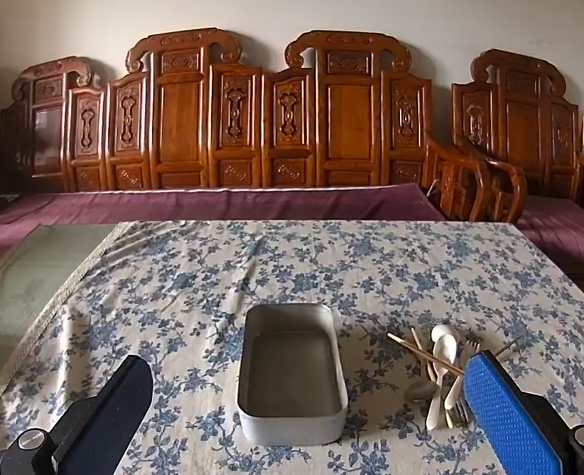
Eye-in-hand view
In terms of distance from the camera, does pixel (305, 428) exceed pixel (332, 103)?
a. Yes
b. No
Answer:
b
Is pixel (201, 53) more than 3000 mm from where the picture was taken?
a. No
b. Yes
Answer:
a
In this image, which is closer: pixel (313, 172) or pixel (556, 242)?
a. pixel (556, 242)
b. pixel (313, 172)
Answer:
a
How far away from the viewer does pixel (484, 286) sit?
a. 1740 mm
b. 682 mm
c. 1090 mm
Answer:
b
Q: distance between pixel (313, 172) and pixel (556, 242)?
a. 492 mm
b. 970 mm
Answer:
b
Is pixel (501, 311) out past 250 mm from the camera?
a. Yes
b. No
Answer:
a
